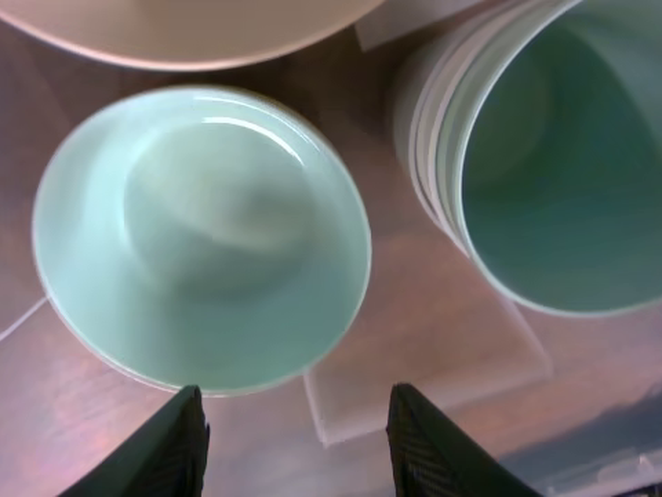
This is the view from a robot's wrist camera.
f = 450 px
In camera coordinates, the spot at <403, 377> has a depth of 29 cm.
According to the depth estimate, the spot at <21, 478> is 29 cm from the camera.
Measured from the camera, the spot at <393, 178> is 23 cm away.
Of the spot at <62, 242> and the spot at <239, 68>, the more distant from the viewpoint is the spot at <239, 68>.
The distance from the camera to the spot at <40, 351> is 25 cm.
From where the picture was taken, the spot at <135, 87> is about 20 cm away.
